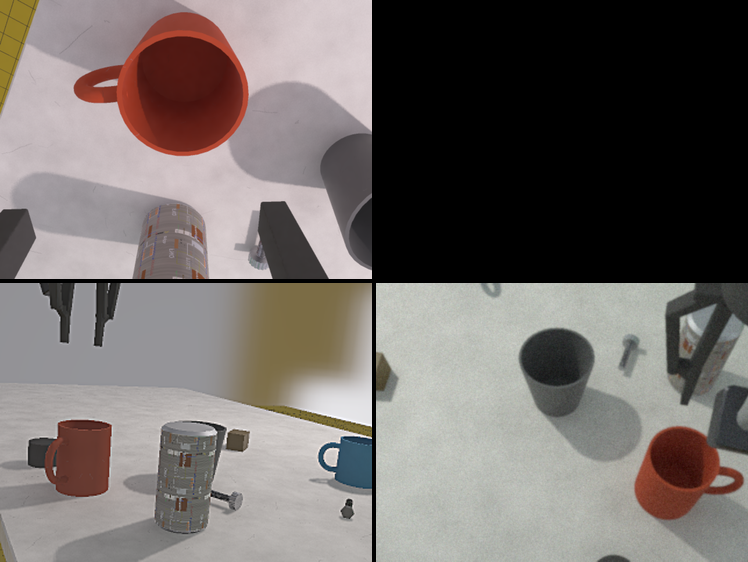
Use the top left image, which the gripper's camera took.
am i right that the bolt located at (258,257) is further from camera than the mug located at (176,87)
yes
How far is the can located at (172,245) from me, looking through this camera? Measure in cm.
About 27.9 centimetres.
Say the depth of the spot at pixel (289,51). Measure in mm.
About 267 millimetres.
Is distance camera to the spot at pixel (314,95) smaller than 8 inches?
no
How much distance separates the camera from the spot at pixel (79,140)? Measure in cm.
About 30.4 centimetres.
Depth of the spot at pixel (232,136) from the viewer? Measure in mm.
Around 301 millimetres.
